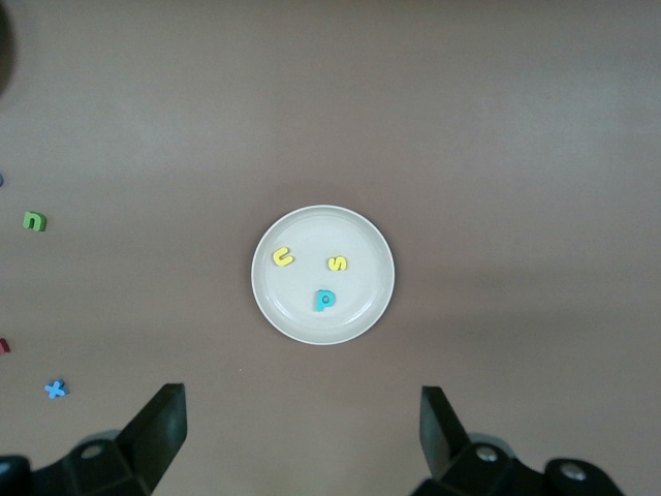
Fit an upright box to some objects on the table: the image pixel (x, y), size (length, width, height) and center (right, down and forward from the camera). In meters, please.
1. white plate: [321, 275]; [0.192, 0.191, 0.016]; [-0.011, 0.040, 0.568] m

